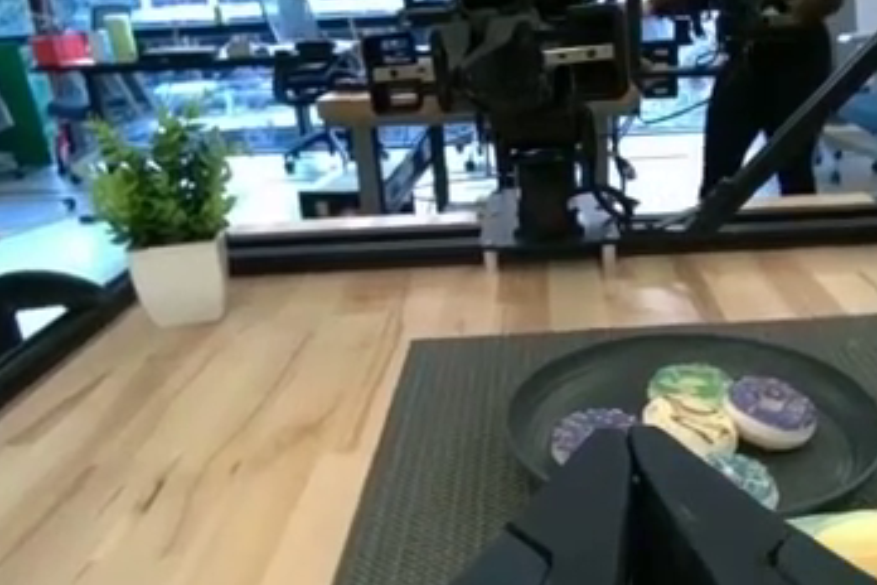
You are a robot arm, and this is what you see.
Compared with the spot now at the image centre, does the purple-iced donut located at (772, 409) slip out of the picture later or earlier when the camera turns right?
Later.
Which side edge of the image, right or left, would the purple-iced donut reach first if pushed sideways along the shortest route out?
Right.
